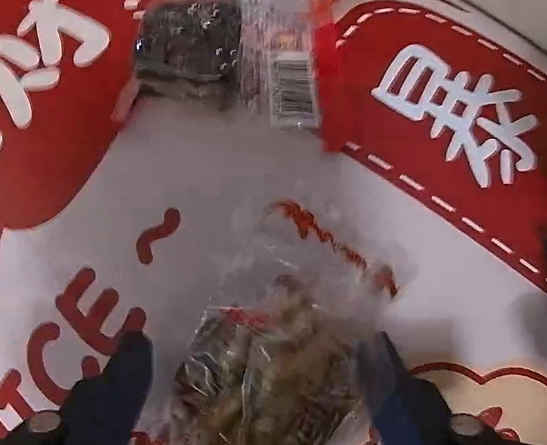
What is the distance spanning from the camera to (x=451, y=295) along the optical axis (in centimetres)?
12.6

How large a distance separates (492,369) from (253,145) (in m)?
0.109

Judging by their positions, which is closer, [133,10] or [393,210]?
[393,210]

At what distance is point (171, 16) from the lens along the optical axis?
0.142 m

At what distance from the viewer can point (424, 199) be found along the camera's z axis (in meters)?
0.136

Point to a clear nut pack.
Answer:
(267, 400)

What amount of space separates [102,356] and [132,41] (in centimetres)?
12.7

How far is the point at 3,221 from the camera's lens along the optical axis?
0.137 metres

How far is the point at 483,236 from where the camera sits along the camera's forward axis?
0.433ft

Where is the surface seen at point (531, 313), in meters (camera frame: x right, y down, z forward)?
(0.088, 0.030, 0.123)

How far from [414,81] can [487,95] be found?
0.103ft

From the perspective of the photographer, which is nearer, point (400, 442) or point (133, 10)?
point (400, 442)

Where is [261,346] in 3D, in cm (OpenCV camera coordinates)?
(-0.3, 3.0, 10.0)

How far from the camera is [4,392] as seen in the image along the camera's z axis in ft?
0.383

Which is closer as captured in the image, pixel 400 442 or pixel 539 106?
pixel 400 442

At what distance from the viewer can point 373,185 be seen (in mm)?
138

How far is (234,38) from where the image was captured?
0.147 m

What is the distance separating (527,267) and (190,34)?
144 millimetres
